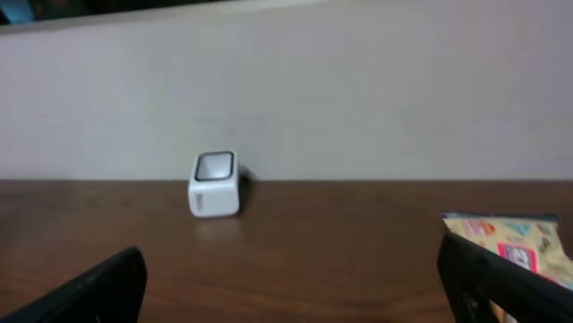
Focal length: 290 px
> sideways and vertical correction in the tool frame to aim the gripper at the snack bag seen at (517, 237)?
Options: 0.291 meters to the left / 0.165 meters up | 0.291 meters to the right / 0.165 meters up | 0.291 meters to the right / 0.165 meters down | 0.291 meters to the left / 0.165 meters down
0.291 meters to the right / 0.165 meters down
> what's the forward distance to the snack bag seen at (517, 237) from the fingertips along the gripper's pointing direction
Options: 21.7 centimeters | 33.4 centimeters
21.7 centimeters
